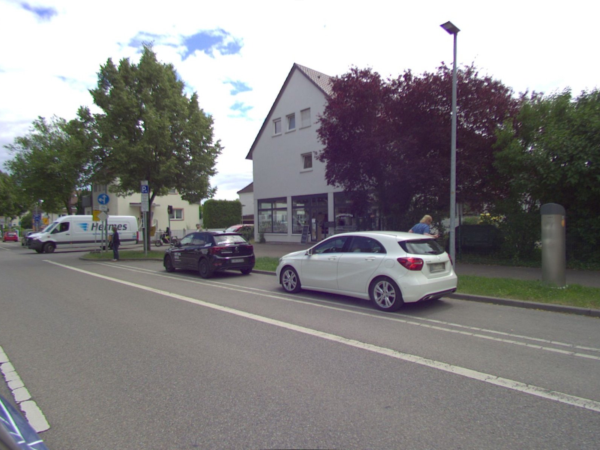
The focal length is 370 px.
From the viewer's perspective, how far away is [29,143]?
35.9 meters

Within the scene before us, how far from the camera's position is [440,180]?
12.9 m

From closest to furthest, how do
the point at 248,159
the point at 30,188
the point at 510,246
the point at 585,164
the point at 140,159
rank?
the point at 585,164 < the point at 510,246 < the point at 140,159 < the point at 248,159 < the point at 30,188

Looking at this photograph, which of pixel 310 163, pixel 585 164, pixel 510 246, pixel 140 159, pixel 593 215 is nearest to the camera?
pixel 585 164

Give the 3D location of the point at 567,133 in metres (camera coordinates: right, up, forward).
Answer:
(7.07, 2.35, 9.85)

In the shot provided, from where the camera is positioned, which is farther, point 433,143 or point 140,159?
point 140,159

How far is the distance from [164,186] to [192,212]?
66.5 ft

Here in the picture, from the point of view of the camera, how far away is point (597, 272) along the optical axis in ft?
31.9

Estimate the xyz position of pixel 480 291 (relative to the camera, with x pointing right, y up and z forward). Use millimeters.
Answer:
(3835, -1385, 7943)

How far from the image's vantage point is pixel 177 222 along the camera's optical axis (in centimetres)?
4137

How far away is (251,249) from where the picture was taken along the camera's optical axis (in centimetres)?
1201

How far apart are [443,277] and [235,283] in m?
5.88

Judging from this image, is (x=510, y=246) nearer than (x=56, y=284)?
No

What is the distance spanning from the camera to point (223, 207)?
44304 millimetres

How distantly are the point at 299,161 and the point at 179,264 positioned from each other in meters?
13.1

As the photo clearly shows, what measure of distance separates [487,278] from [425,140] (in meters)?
5.98

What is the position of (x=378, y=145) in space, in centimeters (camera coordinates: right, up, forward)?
(270, 267, 1287)

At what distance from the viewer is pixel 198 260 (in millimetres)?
11778

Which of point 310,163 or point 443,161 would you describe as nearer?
point 443,161

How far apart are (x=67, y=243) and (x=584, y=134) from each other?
29440mm

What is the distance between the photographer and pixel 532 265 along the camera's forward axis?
11.0 m

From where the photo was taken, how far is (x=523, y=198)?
12.6m

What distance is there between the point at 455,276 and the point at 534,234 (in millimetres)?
6908
